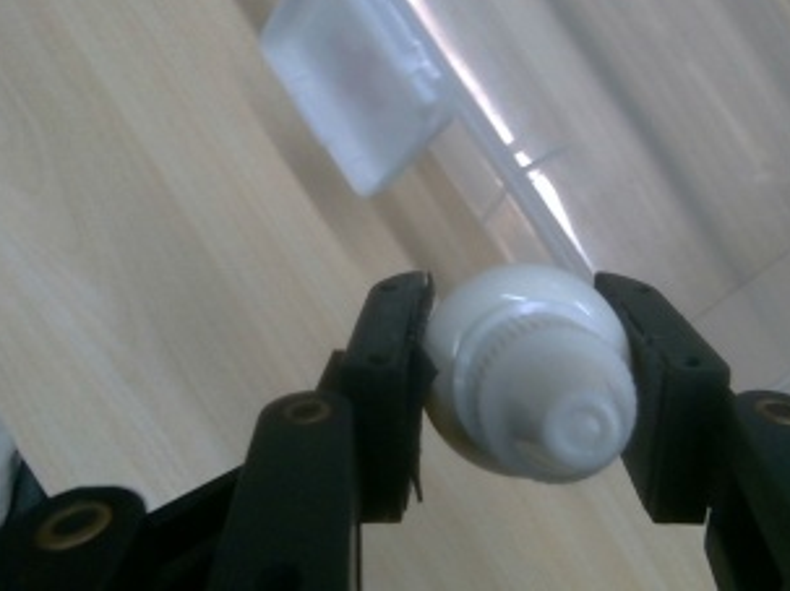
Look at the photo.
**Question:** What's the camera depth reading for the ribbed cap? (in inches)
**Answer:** 2.9 inches

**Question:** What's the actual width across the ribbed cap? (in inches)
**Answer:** 0.9 inches

